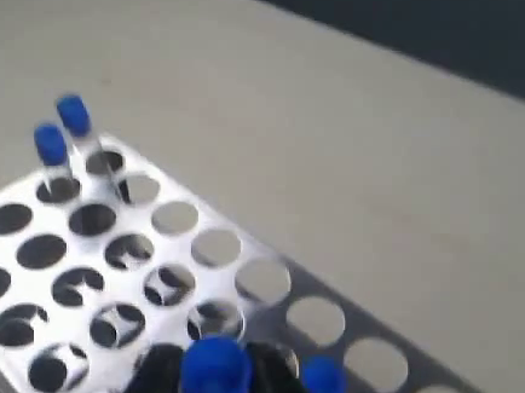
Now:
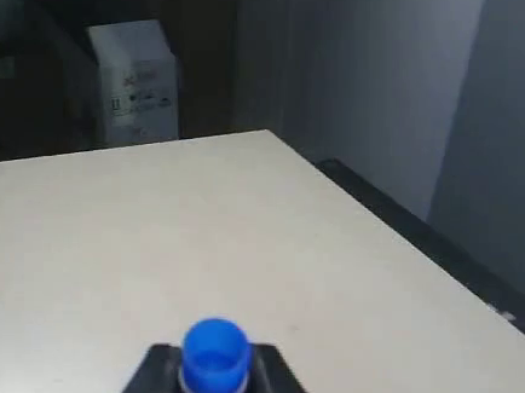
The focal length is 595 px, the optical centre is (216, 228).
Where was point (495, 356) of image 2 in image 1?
[305, 56]
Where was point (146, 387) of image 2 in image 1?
on the gripper
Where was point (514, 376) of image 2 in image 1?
[323, 66]
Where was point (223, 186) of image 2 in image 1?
out of view
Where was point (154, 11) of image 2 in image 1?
out of view
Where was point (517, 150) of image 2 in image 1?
out of view
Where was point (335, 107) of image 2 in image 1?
out of view
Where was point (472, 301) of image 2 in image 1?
[278, 21]
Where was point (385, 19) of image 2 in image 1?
out of view
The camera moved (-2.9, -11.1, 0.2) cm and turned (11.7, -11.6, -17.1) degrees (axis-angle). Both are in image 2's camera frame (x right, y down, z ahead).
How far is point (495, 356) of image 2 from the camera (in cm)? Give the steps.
Match in image 1: (305, 56)
Lens distortion: small
With the camera's turn undone = (305, 56) rotated by (-11.7, 11.6, 17.1) degrees = (458, 227)
Shift in y = 227 − 356 = -129 px
Pixels from centre = 227 − 228 = -1 px
Depth = (focal length × move down − pixels from centre × move ahead) ÷ shift = (595 × (-11.1) − (-1) × 0.2) ÷ (-129) = (-6604.5 − (-0.2)) ÷ (-129) = -6604.3 ÷ (-129) = 51.2 cm
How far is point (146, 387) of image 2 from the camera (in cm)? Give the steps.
Match in image 1: it moves with the camera, so can't triangulate
Depth by eye ≈ 9.6 cm
